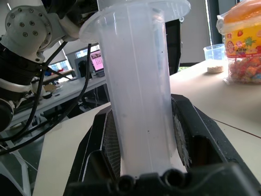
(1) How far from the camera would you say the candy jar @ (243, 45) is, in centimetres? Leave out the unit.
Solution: 42.2
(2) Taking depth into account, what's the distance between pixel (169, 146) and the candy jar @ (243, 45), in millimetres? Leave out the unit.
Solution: 474
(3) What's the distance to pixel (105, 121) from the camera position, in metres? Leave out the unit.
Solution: 0.079
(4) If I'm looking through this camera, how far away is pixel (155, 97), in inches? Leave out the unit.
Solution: 2.9
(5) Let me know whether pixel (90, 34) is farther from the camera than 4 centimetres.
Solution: Yes.
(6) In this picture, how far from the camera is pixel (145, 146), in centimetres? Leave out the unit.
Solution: 8.1
